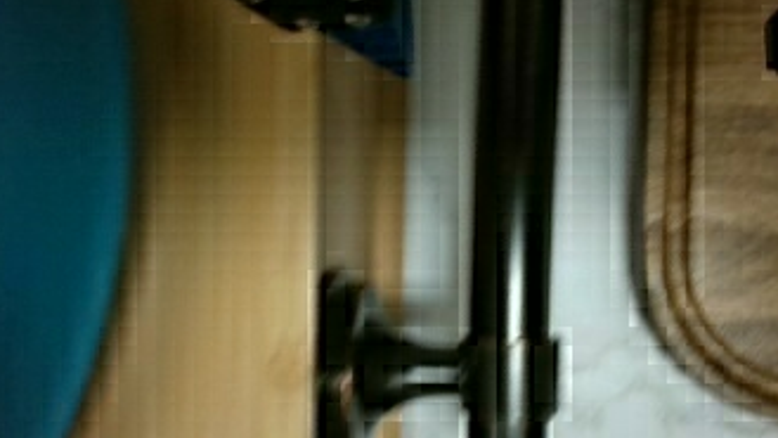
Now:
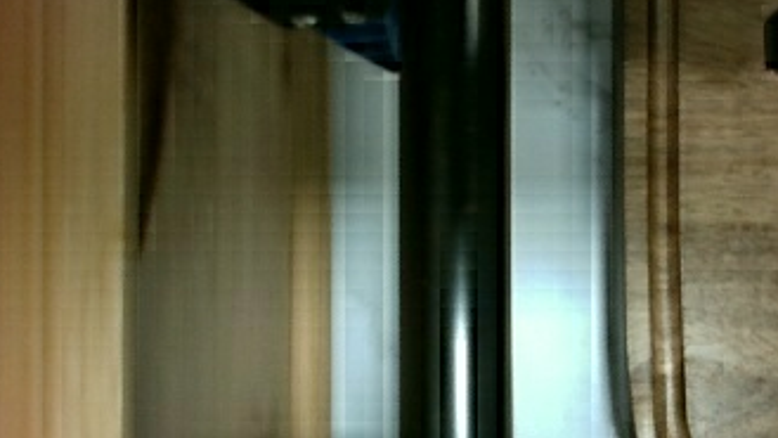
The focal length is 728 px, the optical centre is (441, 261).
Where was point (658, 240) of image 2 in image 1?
[675, 120]
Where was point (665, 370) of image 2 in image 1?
[674, 228]
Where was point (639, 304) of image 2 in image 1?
[656, 173]
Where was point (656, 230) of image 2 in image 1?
[673, 112]
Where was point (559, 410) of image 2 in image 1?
[585, 263]
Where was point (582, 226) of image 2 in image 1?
[610, 110]
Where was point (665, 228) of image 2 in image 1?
[681, 109]
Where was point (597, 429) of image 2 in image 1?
[615, 279]
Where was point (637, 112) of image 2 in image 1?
[659, 11]
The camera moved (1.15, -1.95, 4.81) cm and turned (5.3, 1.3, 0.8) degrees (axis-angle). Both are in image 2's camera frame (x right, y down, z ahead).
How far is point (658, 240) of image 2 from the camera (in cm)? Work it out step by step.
Same point in image 1: (675, 120)
Lens distortion: small
Without the rotation = (675, 120) rotated by (-5.3, -1.3, -0.8) degrees = (652, 187)
Shift in y = 187 − 240 = -53 px
Pixels from centre = 187 − 261 = -74 px
Depth = (focal length × move down − pixels from centre × move ahead) / shift = (728 × (-1.95) − (-74) × 4.81) / (-53) = (-1419.6 − (-355.94)) / (-53) = -1063.66 / (-53) = 20.1 cm
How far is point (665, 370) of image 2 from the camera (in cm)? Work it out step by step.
Same point in image 1: (674, 228)
Lens distortion: small
Without the rotation = (674, 228) rotated by (-5.3, -1.3, -0.8) degrees = (656, 292)
Shift in y = 292 − 370 = -78 px
Pixels from centre = 292 − 261 = 31 px
Depth = (focal length × move down − pixels from centre × move ahead) / shift = (728 × (-1.95) − 31 × 4.81) / (-78) = (-1419.6 − 149.11) / (-78) = -1568.71 / (-78) = 20.1 cm
